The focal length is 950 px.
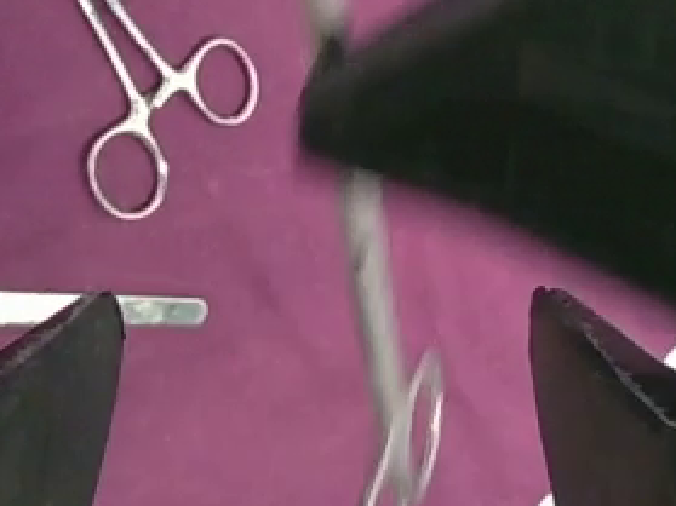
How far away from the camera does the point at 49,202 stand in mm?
255

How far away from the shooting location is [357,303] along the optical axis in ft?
1.14

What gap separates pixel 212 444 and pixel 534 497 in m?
0.21

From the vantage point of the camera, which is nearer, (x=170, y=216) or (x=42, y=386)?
(x=42, y=386)

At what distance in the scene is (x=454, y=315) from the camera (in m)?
0.39

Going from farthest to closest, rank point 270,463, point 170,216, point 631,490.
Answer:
point 270,463
point 170,216
point 631,490

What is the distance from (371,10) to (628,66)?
23.5cm

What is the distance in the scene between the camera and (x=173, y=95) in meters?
0.27

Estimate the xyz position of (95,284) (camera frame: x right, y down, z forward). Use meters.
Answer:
(-0.068, 0.008, 0.270)

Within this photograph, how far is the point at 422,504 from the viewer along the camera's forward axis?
39.8 centimetres

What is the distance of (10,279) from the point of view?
0.826 feet

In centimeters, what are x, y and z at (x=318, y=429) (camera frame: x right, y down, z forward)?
(-0.6, 6.2, 34.6)

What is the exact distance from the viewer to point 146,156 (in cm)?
27.3

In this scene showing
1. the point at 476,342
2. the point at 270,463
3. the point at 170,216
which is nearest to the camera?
the point at 170,216

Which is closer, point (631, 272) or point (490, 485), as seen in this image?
point (631, 272)

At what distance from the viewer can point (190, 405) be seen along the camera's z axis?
303 mm

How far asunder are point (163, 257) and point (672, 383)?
0.660 feet

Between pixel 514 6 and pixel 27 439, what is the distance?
7.3 cm

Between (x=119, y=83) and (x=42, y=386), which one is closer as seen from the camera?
(x=42, y=386)

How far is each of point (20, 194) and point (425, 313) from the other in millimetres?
178

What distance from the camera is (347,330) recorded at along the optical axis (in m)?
0.35

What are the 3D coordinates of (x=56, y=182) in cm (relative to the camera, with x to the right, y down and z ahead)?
(-7.5, -1.9, 25.5)
